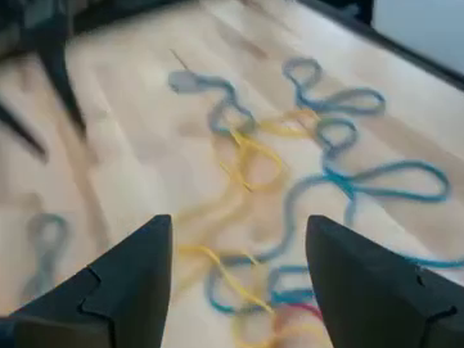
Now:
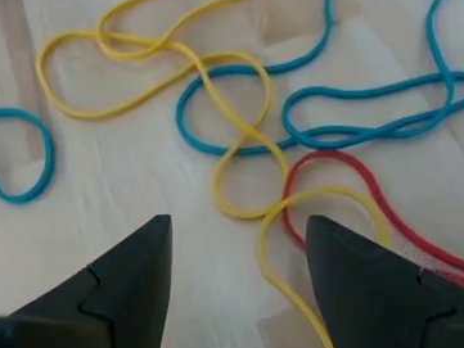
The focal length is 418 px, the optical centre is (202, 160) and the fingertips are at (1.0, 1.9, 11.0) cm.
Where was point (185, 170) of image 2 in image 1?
[214, 324]
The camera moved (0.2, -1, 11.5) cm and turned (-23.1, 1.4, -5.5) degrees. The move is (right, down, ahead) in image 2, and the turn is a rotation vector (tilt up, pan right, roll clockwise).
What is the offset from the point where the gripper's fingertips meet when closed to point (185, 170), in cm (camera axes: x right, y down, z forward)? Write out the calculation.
Match in image 1: (214, 324)
Lens distortion: small, but the parallax is too slight for a reliable depth
Estimated depth: about 14.6 cm
Right of the camera = (x - centre x) * depth / focal length = (185 - 202) * 14.6 / 418 = -0.6 cm
Down from the camera = (y - centre y) * depth / focal length = (170 - 160) * 14.6 / 418 = 0.3 cm
From the fingertips = (right, down, depth) - fingertips = (-0.6, 0.3, 14.6) - (1.0, 1.9, 11.0) = (-1.6, -1.6, 3.6) cm
Would the fingertips close on that exact spot? no
